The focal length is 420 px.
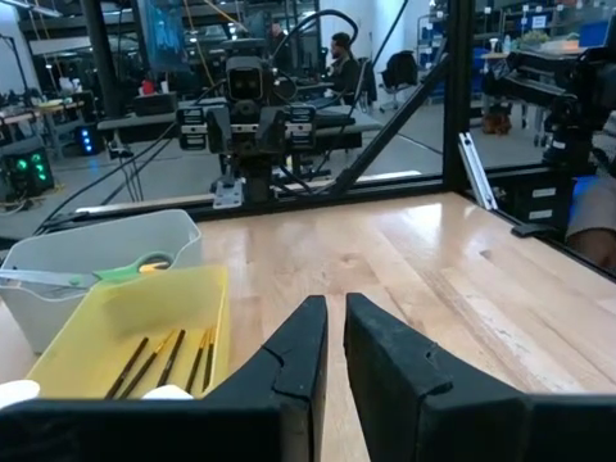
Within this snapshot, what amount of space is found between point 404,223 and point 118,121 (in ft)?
2.91

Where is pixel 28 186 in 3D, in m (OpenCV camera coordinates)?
(-2.964, -0.470, 4.279)

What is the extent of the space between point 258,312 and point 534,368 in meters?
0.26

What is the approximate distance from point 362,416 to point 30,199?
4961 mm

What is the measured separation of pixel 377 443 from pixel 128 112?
1.27 m

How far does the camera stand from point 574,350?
0.35m

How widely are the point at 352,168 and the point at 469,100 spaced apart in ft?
0.74

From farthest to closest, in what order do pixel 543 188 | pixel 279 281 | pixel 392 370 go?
pixel 543 188, pixel 279 281, pixel 392 370

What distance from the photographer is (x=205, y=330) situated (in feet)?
1.34

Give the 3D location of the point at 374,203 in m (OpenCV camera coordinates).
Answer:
(0.116, -0.049, 0.742)

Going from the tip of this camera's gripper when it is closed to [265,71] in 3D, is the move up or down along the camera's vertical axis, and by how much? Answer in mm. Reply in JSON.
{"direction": "up", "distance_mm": 228}

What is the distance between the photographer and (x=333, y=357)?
36.3 cm

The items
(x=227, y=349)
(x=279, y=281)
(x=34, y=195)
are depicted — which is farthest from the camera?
(x=34, y=195)

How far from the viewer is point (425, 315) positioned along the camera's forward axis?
41.1 cm

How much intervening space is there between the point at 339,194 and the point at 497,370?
464 millimetres

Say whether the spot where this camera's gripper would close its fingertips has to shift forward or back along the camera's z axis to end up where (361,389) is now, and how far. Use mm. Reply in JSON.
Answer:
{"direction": "back", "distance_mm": 20}

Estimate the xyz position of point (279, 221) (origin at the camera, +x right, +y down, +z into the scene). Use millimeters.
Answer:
(-49, -16, 692)

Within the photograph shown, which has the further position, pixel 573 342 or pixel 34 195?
pixel 34 195

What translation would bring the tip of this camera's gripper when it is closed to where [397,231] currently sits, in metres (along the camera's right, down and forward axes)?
(0.124, -0.019, 0.504)

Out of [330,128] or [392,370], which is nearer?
[392,370]

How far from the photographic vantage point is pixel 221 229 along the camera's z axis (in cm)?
68.0

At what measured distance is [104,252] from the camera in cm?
50.2

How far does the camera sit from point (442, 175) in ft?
2.64

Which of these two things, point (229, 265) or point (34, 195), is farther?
point (34, 195)

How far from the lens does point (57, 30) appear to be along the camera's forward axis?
13.706 ft

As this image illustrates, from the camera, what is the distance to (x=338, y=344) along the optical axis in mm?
380

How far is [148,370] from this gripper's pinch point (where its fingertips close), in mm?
306
